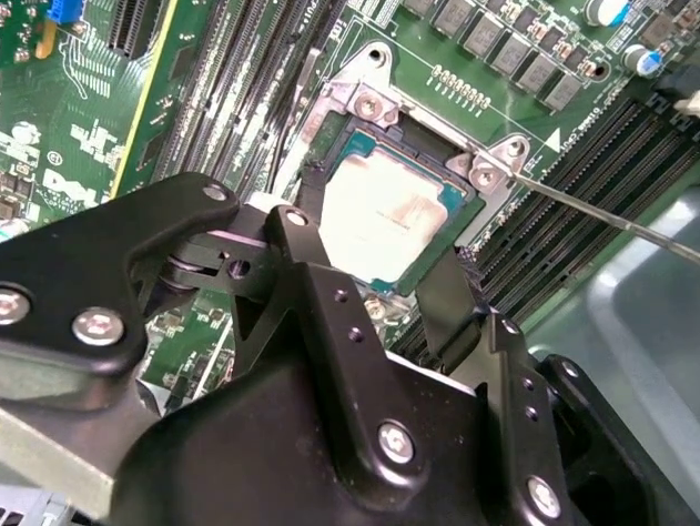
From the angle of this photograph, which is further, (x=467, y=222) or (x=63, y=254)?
(x=467, y=222)

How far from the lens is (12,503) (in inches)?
8.36

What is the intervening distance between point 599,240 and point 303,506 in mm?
152

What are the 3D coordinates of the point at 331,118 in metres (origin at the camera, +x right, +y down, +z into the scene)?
(-0.006, -0.048, 0.145)

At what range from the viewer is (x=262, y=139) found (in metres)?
0.149

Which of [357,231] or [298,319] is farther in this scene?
[357,231]

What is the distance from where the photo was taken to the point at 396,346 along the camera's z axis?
202mm

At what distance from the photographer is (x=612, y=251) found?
17.2cm

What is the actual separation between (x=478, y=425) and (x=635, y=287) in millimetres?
115

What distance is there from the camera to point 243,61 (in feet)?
0.443

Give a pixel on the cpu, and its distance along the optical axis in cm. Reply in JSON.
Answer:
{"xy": [383, 212], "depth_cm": 15.6}

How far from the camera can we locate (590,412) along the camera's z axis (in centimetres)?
10.1

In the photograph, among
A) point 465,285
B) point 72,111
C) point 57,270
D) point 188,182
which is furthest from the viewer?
point 72,111

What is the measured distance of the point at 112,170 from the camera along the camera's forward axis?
0.159 meters

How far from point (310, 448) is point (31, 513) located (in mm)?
234

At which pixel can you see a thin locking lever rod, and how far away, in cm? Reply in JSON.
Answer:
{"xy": [616, 219], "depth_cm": 10.9}

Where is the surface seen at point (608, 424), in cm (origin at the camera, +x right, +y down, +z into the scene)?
(5.8, 3.6, 9.9)

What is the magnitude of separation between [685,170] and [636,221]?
0.074 feet

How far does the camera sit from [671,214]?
0.161m
